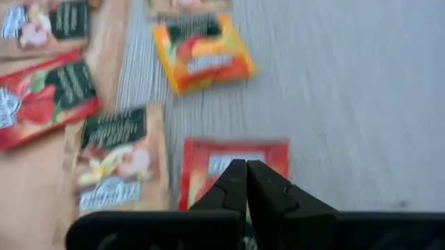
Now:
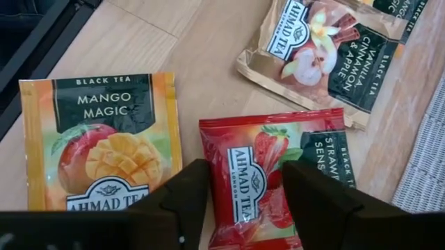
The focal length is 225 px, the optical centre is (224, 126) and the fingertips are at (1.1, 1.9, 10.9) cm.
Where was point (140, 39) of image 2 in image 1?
out of view
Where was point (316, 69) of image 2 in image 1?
[41, 32]
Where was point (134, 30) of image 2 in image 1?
out of view
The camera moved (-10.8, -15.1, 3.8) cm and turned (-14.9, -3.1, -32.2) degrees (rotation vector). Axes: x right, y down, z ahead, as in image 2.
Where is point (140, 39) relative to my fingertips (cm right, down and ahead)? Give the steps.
Same point in image 1: out of view, so can't triangulate
Depth ≈ 10.7 cm
Right of the camera = (x − centre x) × depth / focal length = (140 − 224) × 10.7 / 225 = -4.0 cm
Down from the camera = (y − centre y) × depth / focal length = (39 − 126) × 10.7 / 225 = -4.1 cm
From the fingertips = (right, down, depth) − fingertips = (-4.0, -4.1, 10.7) − (1.1, 1.9, 10.9) = (-5.1, -6.0, -0.2) cm
Between the fingers? no
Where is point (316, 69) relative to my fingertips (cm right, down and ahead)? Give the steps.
Same point in image 1: (41, 32)
Lens distortion: small
Corrected for the turn = (41, 32) rotated by (14.9, 3.1, 32.2) degrees = (131, -142)
Parallax in y = -142 − 69 = -211 px
Pixels from centre = -142 − 126 = -268 px
Depth = (focal length × move down − pixels from centre × move ahead) / parallax = (225 × (-15.1) − (-268) × 3.8) / (-211) = (-3397.5 − (-1018.4)) / (-211) = -2379.1 / (-211) = 11.3 cm
Right of the camera = (x − centre x) × depth / focal length = (316 − 224) × 11.3 / 225 = 4.6 cm
Down from the camera = (y − centre y) × depth / focal length = (69 − 126) × 11.3 / 225 = -2.9 cm
From the fingertips = (right, down, depth) − fingertips = (4.6, -2.9, 11.3) − (1.1, 1.9, 10.9) = (3.5, -4.8, 0.4) cm
Between the fingers? no
